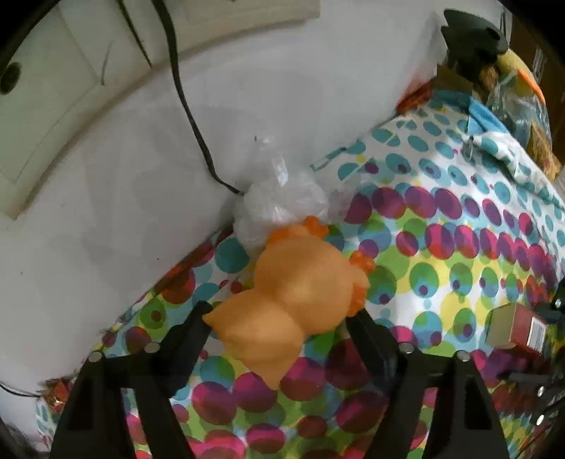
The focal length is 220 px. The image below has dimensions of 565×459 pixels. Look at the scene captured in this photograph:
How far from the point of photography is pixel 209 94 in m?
0.072

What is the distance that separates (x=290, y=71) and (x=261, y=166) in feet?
0.196

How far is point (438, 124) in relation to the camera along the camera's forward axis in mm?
169

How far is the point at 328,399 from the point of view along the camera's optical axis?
9.7 centimetres

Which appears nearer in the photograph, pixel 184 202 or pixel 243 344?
pixel 243 344

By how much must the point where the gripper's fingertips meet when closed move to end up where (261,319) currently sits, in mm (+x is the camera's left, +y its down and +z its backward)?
(7, -6, 52)

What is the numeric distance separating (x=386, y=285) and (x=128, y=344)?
187mm

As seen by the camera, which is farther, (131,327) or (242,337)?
(131,327)

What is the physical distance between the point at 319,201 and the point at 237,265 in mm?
64

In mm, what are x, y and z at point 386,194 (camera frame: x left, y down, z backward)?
(-79, -36, -143)

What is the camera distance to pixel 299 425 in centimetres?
9.2

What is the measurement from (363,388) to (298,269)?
83 mm

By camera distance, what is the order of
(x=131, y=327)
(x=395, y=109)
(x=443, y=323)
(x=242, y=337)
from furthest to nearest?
1. (x=395, y=109)
2. (x=131, y=327)
3. (x=443, y=323)
4. (x=242, y=337)

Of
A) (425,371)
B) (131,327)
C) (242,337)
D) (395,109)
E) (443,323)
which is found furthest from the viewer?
(395,109)

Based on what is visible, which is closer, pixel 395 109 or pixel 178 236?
pixel 178 236

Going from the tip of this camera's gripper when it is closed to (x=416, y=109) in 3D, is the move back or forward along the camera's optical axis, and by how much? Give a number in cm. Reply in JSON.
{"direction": "forward", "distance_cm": 5.2}

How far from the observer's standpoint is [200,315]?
0.298ft

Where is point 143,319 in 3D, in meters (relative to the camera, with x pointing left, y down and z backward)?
(0.099, 0.055, -0.131)

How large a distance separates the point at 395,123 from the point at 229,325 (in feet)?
0.752

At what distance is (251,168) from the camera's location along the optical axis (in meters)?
0.122

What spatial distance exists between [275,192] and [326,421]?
0.443ft

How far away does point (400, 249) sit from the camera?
0.125 metres

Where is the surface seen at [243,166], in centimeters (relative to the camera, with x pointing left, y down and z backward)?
(2.0, -4.4, -11.7)

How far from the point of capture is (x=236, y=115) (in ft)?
0.290

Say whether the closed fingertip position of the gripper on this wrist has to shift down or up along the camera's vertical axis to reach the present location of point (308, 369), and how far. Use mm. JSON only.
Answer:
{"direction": "down", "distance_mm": 35}

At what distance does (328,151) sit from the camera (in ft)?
0.508

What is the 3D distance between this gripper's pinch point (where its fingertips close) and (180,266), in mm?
72
